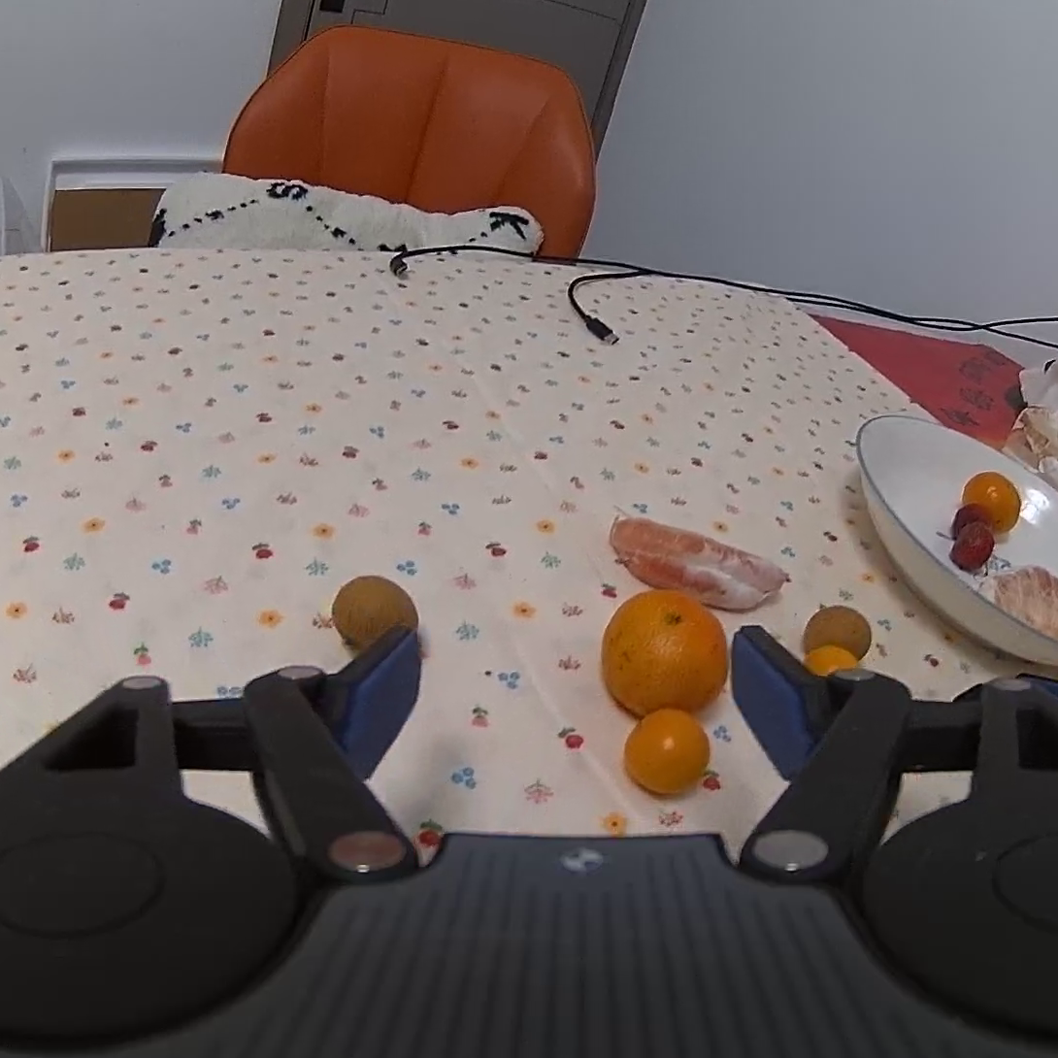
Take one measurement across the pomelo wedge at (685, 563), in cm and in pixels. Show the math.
Real size ≈ 7.2 cm
Edges: (610, 538), (777, 594)
Size in the image = √((777 − 610)² + (594 − 538)²) = 176 px
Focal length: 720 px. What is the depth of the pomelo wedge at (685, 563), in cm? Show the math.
Distance = focal length × real size ÷ size in the image = 720 × 7.2 ÷ 176 = 29.5 cm
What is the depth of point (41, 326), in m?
0.307
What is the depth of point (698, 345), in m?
0.517
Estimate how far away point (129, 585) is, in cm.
20.4
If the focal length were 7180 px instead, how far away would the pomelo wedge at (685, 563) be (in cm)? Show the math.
Distance = focal length × real size ÷ size in the image = 7180 × 7.2 ÷ 176 = 293.7 cm
